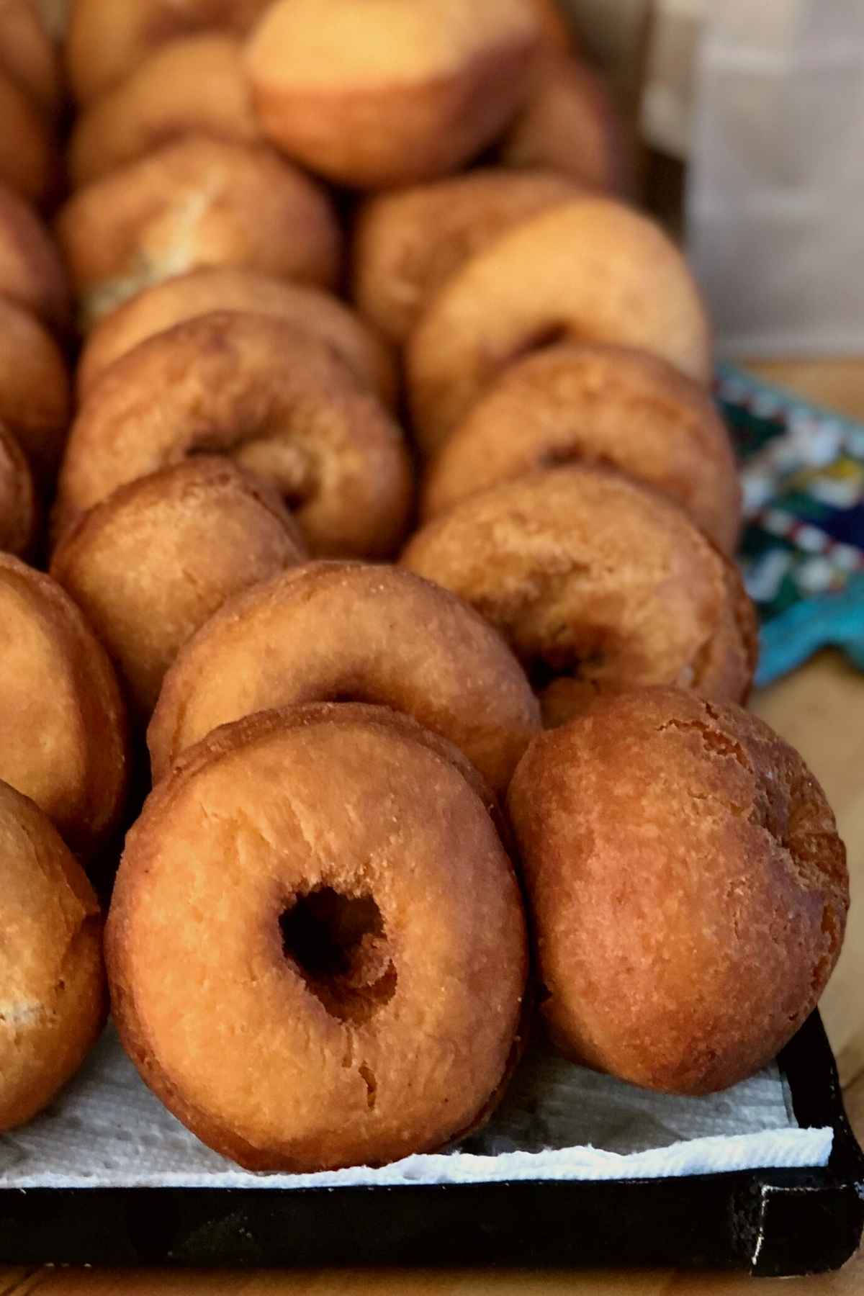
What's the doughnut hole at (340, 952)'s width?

About 1.9 cm

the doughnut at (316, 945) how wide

About 8.6 cm

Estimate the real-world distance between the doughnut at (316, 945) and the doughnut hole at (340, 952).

About 0.5 cm

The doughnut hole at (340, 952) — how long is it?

About 2.7 cm

